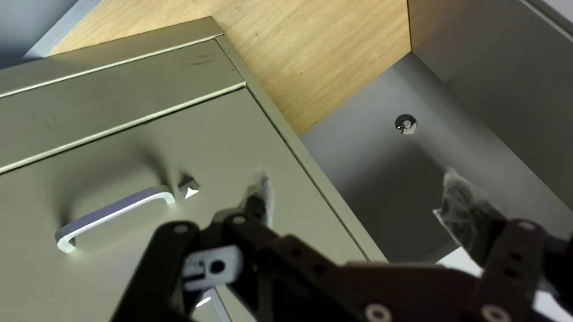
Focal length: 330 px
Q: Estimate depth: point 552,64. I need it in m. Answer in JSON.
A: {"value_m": 0.387}
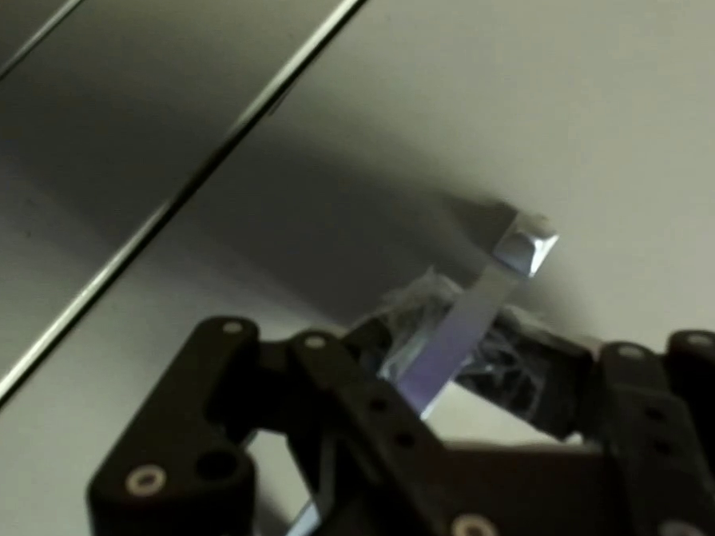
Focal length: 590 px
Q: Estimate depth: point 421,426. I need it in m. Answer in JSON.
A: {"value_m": 0.092}
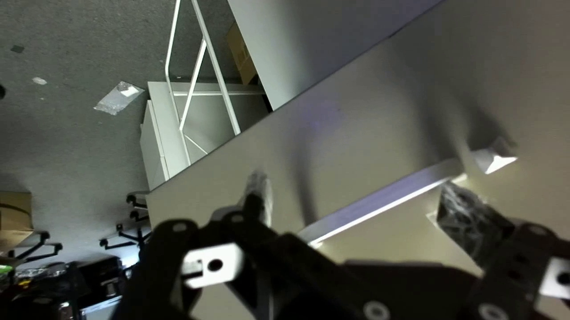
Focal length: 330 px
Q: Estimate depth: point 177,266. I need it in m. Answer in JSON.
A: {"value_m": 0.090}
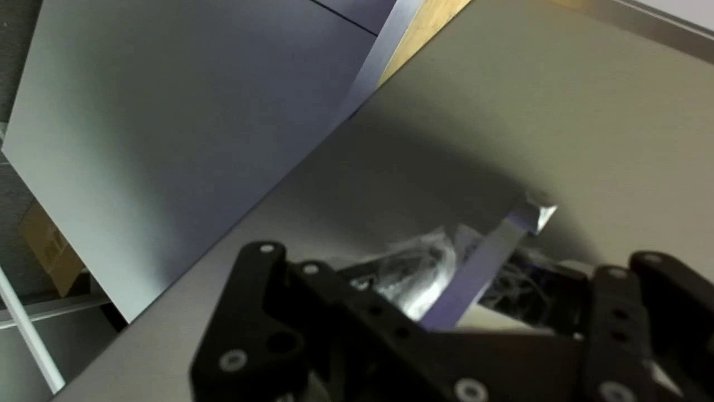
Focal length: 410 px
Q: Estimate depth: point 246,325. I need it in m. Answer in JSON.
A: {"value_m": 0.093}
